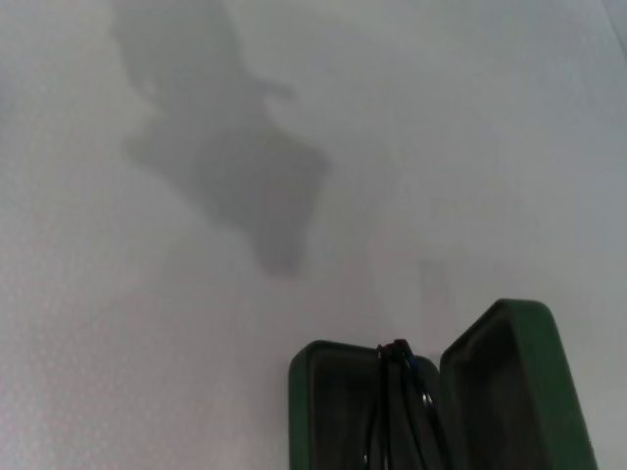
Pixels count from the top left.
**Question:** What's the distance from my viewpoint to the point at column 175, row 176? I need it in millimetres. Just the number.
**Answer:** 228

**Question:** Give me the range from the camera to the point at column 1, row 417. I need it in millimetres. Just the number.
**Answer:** 162

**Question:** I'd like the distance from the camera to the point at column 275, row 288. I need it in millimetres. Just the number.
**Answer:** 227

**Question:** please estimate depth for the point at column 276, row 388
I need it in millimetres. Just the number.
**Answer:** 207

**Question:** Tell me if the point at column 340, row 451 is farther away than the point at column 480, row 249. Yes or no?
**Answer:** No.

